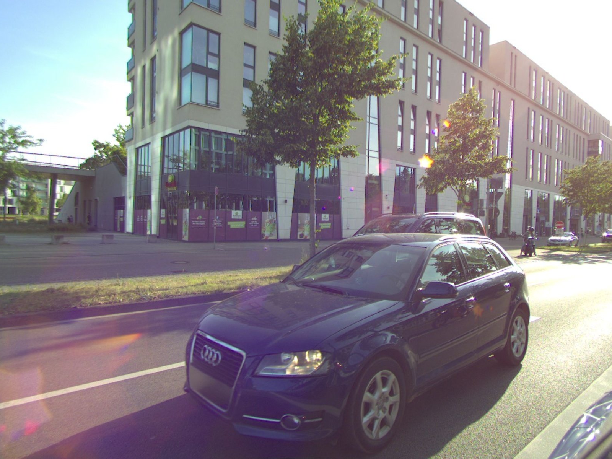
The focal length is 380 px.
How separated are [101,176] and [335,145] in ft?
116

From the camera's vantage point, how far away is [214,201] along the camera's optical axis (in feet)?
64.5

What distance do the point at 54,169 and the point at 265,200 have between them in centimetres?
2605

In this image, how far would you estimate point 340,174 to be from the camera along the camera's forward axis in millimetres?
30985

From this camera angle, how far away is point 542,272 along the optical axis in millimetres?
13569

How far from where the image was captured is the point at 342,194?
102 feet

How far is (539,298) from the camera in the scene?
8.37 meters

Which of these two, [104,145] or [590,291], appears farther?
[104,145]

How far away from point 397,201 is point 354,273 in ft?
108

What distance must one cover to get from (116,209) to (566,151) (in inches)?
2845

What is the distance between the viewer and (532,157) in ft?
190

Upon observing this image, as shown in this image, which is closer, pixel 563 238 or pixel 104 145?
pixel 563 238

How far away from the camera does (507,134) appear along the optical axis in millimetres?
51599

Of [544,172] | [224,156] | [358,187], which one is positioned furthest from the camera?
[544,172]

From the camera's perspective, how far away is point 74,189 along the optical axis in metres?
49.1

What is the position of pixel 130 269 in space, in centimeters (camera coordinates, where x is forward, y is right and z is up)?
(1253, -589, -127)

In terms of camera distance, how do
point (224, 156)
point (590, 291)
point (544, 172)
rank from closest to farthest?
point (590, 291) → point (224, 156) → point (544, 172)

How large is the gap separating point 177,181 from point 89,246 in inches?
277

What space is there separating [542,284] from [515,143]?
5051cm

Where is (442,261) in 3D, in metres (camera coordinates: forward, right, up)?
(4.01, 1.41, -0.32)

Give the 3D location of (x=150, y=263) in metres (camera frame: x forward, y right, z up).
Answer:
(13.82, -5.76, -1.21)

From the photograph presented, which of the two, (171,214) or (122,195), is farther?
(122,195)

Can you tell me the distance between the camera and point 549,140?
63060mm
